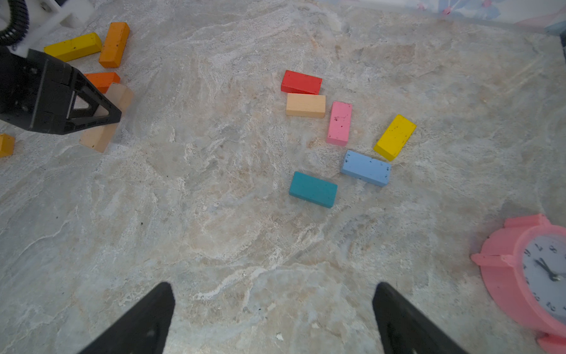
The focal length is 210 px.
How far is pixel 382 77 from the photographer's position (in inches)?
14.23

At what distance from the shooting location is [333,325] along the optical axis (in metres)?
0.254

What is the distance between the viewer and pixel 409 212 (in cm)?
29.4

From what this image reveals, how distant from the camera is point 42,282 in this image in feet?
0.856

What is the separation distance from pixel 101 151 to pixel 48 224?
11.2cm

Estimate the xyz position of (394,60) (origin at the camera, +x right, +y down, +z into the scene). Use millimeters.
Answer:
(191, -188, 372)

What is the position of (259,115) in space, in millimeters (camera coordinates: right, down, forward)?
(-39, -91, 336)

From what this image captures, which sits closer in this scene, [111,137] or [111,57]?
[111,137]

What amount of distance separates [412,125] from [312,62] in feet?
0.614

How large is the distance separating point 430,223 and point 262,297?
0.769 ft

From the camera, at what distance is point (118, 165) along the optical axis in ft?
1.010

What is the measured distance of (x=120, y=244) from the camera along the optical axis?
0.904ft

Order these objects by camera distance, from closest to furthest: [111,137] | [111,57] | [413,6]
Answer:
[111,137] < [111,57] < [413,6]

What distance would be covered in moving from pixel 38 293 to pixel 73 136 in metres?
0.206

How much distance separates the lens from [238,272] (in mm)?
269

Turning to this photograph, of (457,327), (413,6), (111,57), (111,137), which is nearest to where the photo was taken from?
(457,327)

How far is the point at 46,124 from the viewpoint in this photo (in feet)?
0.623

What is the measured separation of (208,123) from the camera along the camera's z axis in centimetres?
33.1

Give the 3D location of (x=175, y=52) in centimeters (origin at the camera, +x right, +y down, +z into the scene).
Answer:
(-19.3, -20.8, 37.3)

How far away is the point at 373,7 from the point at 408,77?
0.528 ft

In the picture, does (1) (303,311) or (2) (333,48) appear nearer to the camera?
(1) (303,311)

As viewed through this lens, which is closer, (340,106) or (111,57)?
(340,106)
